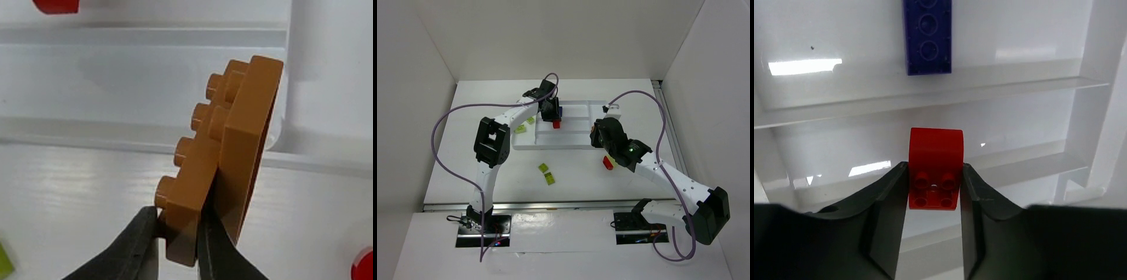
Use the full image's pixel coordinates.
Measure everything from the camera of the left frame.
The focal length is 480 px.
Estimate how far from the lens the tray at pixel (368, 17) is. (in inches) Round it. It's 13 inches away.
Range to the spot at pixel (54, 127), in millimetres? Maybe 370 millimetres.
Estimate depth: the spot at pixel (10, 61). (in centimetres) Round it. Maybe 39 centimetres.
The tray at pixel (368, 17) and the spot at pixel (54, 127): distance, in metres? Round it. Approximately 0.24 metres.
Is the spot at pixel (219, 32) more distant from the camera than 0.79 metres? No
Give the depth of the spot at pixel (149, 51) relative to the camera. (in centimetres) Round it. The spot at pixel (149, 51) sits about 36 centimetres away.
